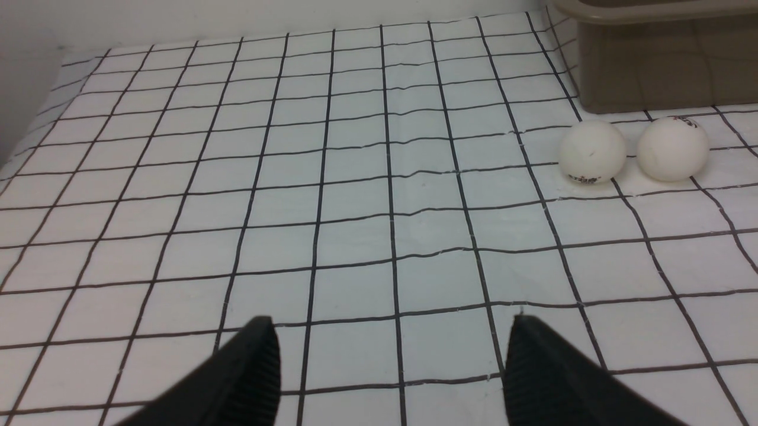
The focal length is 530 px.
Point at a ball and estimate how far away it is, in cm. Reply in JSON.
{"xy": [672, 147], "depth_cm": 31.7}
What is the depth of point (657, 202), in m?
0.327
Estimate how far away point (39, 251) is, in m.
0.342
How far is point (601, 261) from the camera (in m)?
0.297
